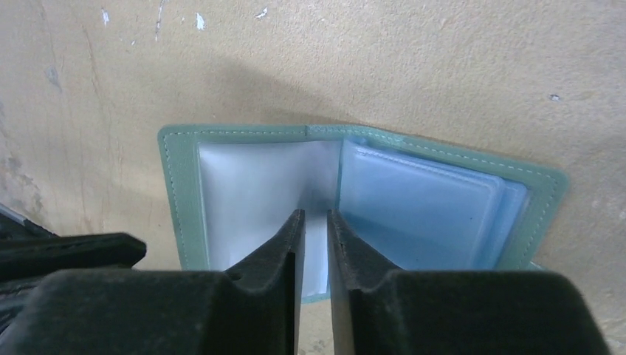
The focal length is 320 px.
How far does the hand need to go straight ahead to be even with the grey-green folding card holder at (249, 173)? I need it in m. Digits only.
0.017

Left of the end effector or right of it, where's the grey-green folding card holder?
left

